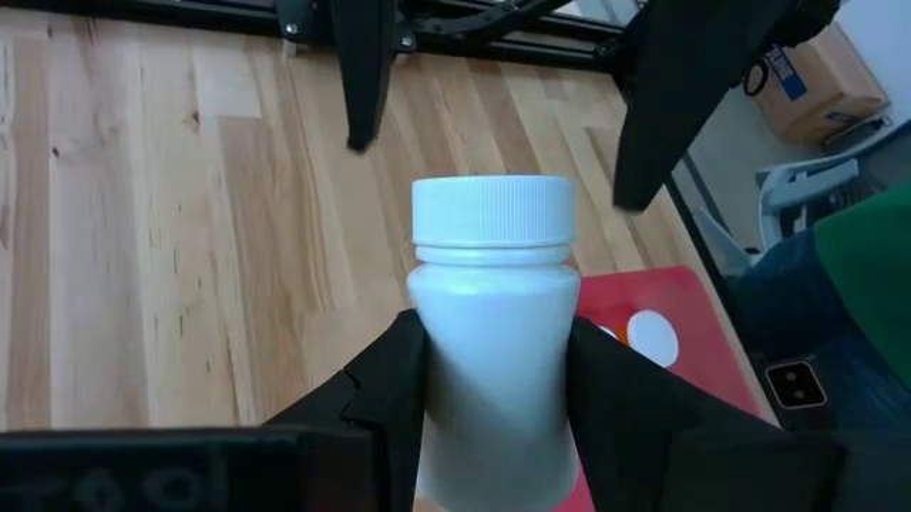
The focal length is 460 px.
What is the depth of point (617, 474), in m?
0.077
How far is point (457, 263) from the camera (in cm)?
9.1
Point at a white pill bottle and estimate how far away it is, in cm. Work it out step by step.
Pixel: (491, 285)
Edges: (432, 343), (567, 343)
Apparent size = 567 - 432 = 135 px
True size: about 2.8 cm
Depth = focal length * true size / apparent size = 460 * 2.8 / 135 = 9.5 cm
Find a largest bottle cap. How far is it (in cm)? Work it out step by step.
Pixel: (510, 211)
Edges: (413, 211), (574, 211)
Apparent size = 574 - 413 = 161 px
True size: about 3.3 cm
Depth = focal length * true size / apparent size = 460 * 3.3 / 161 = 9.4 cm
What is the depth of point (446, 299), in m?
0.090
